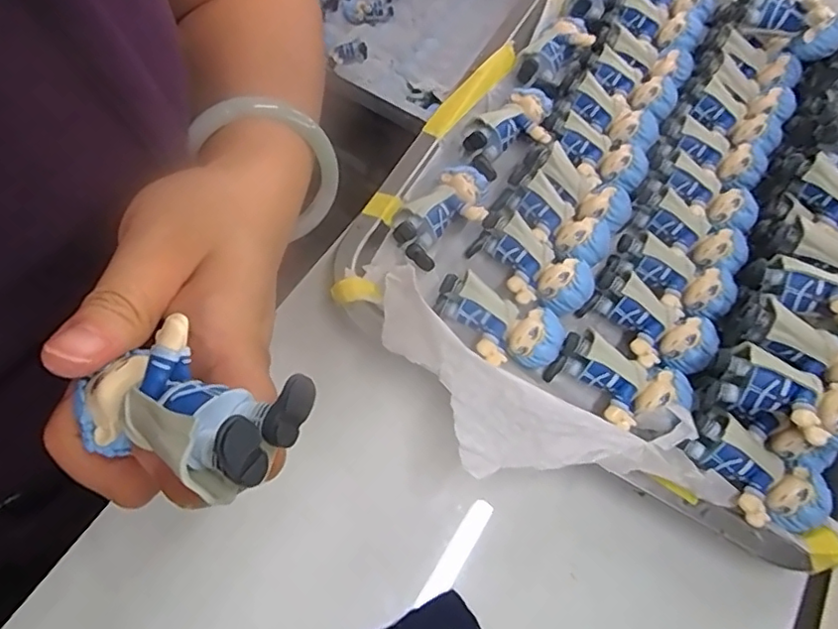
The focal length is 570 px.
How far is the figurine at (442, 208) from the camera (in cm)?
29.2
